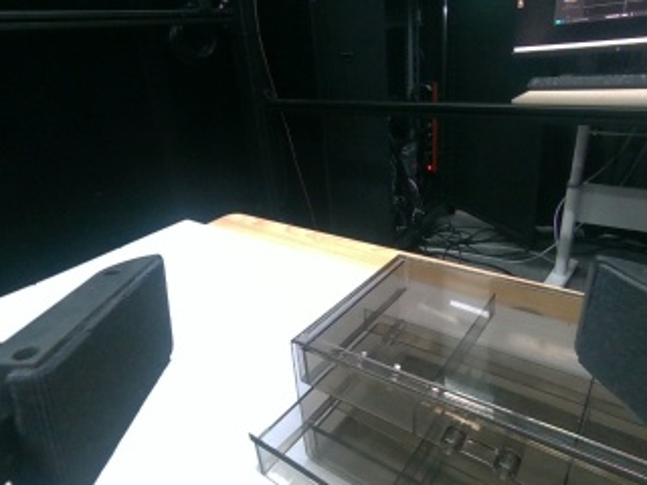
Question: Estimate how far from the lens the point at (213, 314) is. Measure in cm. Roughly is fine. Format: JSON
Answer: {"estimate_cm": 48}

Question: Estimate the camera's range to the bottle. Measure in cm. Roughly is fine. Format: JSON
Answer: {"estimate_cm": null}

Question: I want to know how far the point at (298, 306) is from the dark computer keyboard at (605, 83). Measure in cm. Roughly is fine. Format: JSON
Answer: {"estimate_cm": 130}

